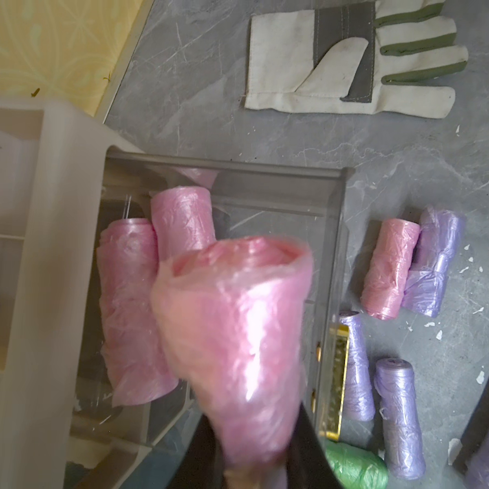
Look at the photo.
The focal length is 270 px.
(1) Longest visible extent of the pink roll located at <381, 296> in millimetres? Reply in plain English.
Solution: Lengthwise, the pink roll located at <381, 296> comes in at around 101 millimetres.
(2) Tell me how far into the scene the pink roll located at <381, 296> sits, measured from the camera. [millimetres] Reply in plain English.
Solution: The range from the camera to the pink roll located at <381, 296> is 288 millimetres.
